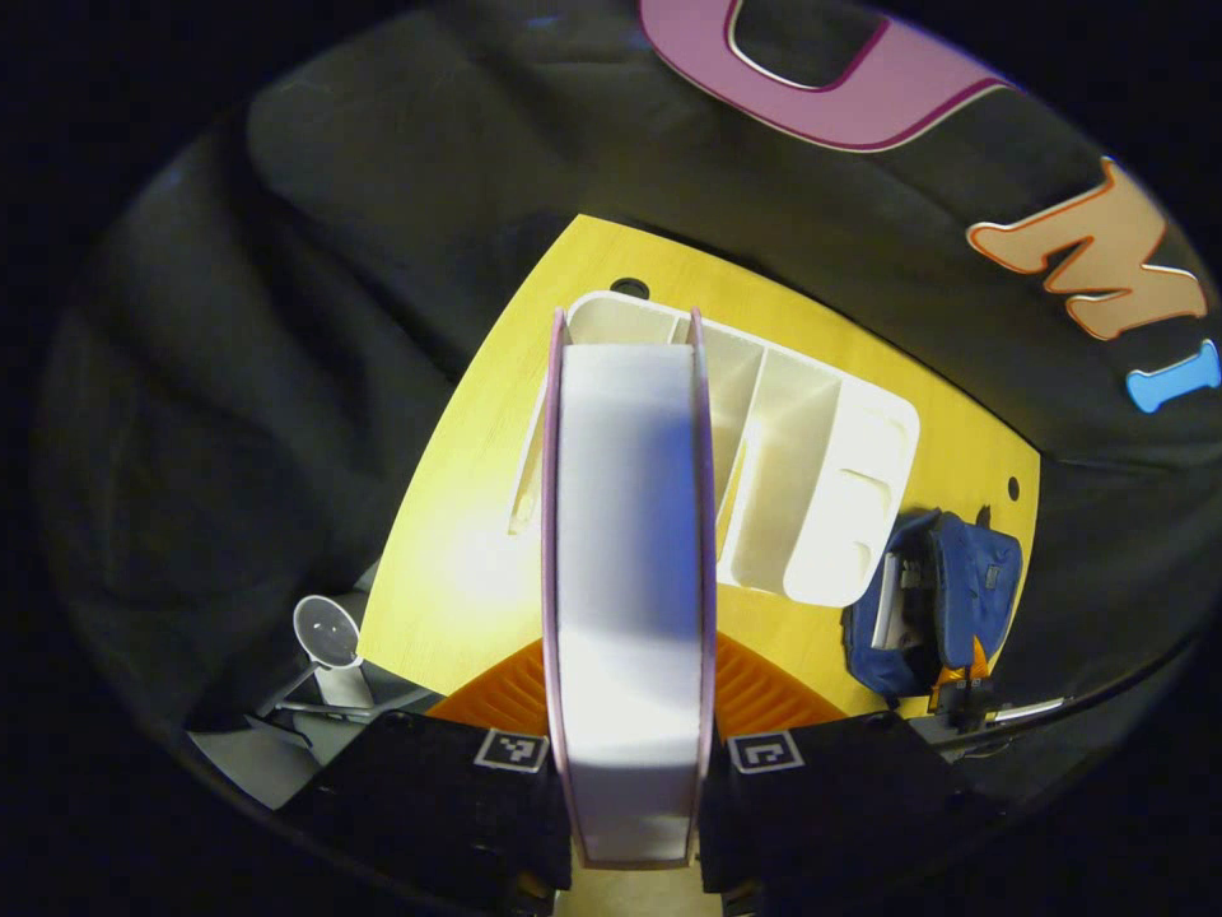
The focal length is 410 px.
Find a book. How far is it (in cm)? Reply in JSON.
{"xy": [626, 548], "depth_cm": 9.5}
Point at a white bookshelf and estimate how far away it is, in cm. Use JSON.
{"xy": [811, 471], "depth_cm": 36.9}
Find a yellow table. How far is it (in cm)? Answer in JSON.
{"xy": [461, 573], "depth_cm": 43.1}
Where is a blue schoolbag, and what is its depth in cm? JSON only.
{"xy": [951, 592], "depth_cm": 38.5}
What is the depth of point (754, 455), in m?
0.526
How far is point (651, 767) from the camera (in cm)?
7.8
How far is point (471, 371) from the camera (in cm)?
46.1
